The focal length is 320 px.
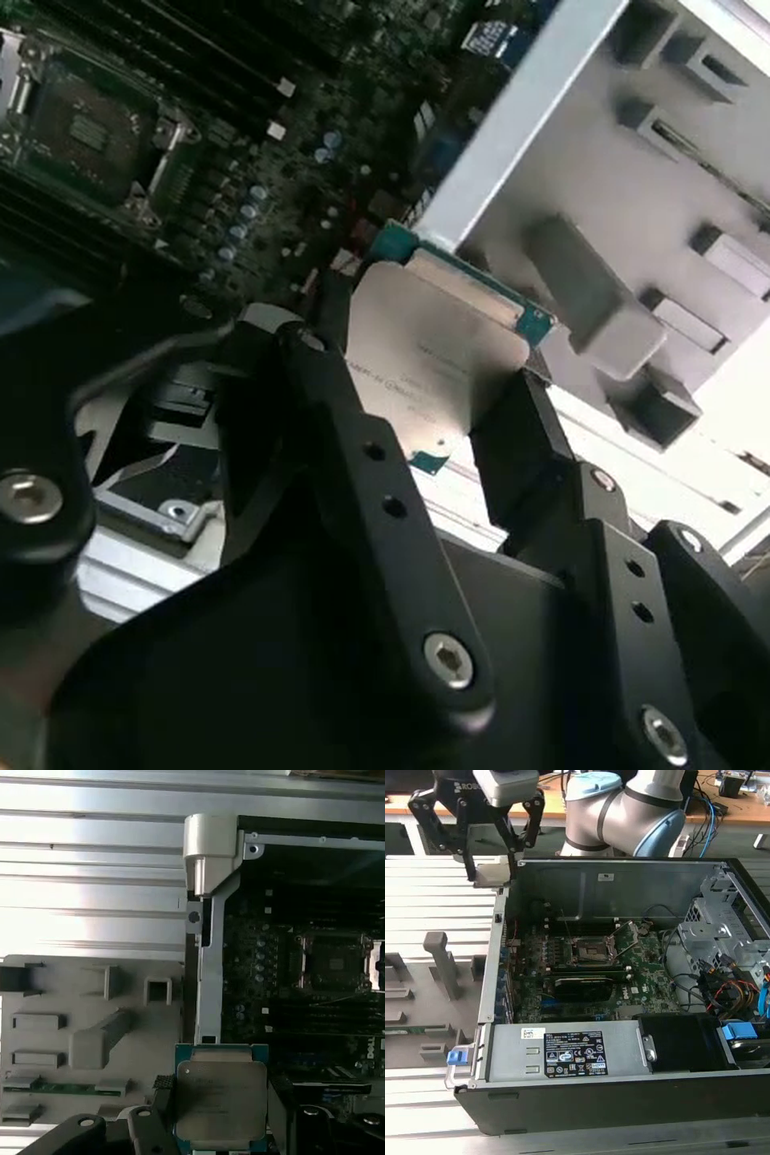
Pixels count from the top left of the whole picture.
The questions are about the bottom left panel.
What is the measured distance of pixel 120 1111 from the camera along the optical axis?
0.38m

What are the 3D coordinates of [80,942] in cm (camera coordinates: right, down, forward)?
(-13.7, -2.5, 39.4)

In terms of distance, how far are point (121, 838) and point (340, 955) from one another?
0.30 m

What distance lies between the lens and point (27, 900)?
1.294 feet

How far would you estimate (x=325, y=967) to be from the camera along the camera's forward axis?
14.75 inches

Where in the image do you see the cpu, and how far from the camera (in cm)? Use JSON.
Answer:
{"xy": [221, 1107], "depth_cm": 14.4}

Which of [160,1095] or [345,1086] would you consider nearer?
[160,1095]

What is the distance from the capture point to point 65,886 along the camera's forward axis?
1.294 feet

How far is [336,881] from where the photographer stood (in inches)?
14.16

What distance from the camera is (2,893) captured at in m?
0.40

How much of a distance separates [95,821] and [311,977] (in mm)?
325

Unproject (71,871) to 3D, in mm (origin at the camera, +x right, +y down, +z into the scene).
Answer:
(-149, -112, 394)

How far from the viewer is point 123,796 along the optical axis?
393 millimetres

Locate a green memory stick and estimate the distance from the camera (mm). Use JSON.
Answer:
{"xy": [59, 1086], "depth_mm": 380}

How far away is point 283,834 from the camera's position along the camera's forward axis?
226mm

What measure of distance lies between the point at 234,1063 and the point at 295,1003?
0.833 feet

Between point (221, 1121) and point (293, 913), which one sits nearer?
point (221, 1121)

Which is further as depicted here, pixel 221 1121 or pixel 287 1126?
pixel 221 1121

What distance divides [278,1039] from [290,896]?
171 millimetres
